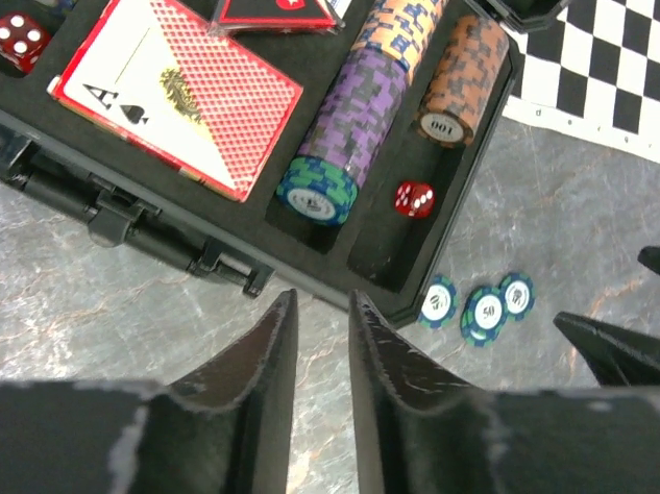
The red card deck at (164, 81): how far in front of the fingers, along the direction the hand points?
Around 4.0 inches

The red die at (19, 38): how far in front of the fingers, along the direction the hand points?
Around 4.2 inches

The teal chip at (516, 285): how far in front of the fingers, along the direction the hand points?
Around 5.1 inches

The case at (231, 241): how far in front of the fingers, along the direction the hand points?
Around 2.3 inches

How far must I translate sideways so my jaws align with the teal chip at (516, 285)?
Right by 6.2 inches

